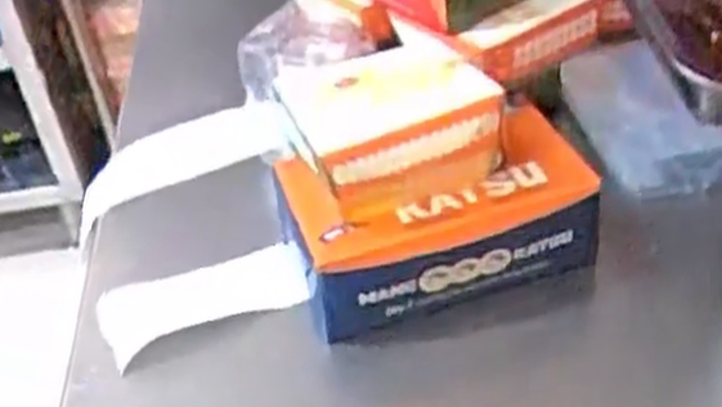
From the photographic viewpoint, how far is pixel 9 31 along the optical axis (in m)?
1.66

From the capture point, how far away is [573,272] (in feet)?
2.00

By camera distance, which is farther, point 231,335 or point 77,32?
point 77,32

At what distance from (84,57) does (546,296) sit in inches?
52.37

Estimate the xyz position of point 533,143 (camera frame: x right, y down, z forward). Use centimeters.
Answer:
(11.0, -3.8, 64.6)

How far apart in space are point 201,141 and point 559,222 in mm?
291

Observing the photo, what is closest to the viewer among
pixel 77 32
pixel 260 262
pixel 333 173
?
pixel 333 173

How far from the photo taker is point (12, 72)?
170.3 cm

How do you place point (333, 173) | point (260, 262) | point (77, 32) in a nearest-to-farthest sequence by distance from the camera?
point (333, 173)
point (260, 262)
point (77, 32)

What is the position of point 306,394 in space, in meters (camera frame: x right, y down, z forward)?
(-0.032, 0.114, 0.620)

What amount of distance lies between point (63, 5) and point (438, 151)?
127.4 cm

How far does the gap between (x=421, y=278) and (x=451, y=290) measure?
0.02 m

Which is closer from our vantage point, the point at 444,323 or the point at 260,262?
the point at 444,323

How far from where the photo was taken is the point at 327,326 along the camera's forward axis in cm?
59.4

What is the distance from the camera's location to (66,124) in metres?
1.78

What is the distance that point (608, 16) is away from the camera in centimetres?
78.3

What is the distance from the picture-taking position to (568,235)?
59.7 centimetres

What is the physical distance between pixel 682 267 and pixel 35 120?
1.38 metres

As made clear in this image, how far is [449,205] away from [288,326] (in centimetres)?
11.7

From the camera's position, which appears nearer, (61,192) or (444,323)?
(444,323)

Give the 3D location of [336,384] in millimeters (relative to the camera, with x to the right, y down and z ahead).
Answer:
(-14, 107, 615)

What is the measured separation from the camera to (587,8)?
664mm

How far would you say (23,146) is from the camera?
1832 millimetres
